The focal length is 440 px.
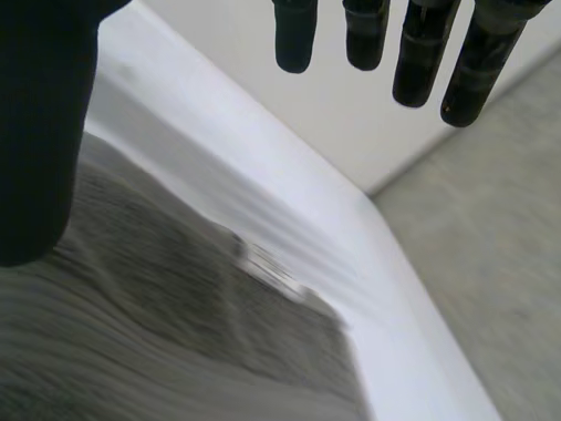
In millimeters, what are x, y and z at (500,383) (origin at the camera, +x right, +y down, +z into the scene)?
(301, 237, 585)

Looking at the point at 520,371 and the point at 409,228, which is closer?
the point at 520,371

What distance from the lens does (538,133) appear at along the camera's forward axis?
2.348 feet

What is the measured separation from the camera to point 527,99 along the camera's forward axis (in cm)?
75.8

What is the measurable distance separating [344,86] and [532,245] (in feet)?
1.251

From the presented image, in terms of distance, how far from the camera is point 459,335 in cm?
65.1

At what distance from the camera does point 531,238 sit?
64.8 cm

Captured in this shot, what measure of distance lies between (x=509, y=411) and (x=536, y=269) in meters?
0.201

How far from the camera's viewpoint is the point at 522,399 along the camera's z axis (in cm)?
56.1

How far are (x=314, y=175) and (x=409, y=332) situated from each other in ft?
0.910

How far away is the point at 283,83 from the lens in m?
0.708

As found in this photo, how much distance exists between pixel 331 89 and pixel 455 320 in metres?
0.419

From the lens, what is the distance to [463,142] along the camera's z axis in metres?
0.809

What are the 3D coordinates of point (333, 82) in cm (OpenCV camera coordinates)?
(8.7, -20.9, 72.1)

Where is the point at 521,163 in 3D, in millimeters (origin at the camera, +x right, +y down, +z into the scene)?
(394, -77, 711)

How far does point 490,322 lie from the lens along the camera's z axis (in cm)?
63.1

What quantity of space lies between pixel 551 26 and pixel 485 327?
513mm

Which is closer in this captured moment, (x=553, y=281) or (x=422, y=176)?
(x=553, y=281)

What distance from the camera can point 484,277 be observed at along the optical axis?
669 mm

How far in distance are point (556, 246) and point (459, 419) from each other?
12.05 inches
